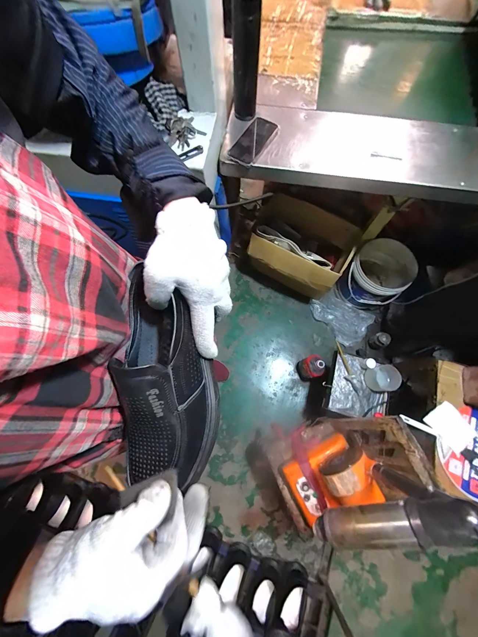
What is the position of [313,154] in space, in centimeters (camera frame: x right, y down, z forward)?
(20.3, -45.1, 67.4)

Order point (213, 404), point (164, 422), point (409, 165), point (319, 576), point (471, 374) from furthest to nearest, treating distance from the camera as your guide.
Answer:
1. point (319, 576)
2. point (471, 374)
3. point (409, 165)
4. point (213, 404)
5. point (164, 422)

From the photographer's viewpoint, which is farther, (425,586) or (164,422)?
(425,586)

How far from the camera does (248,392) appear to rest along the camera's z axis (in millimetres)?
1167

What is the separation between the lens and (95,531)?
8.10 inches

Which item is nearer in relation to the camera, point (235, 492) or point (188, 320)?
point (188, 320)

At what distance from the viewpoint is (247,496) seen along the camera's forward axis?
1.113 metres

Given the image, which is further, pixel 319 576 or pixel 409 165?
pixel 319 576

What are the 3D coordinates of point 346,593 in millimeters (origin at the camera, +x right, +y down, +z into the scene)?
(451, 1159, 1035)

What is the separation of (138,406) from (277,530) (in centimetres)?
122.8

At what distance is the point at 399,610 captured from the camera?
105.2 centimetres

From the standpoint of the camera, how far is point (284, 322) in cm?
135.1

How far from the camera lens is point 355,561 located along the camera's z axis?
3.611 ft

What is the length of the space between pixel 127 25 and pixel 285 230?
1.005m

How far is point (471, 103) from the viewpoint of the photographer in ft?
2.483

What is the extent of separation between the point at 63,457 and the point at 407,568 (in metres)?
1.569

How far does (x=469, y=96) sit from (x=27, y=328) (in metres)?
1.249

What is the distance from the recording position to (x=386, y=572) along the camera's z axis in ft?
3.538

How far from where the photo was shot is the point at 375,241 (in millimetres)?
1179

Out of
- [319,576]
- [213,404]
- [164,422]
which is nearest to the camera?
[164,422]

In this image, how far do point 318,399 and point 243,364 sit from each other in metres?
0.400

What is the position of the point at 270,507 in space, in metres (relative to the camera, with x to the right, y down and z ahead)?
(0.141, 0.842, 1.091)

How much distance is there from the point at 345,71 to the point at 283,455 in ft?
4.428
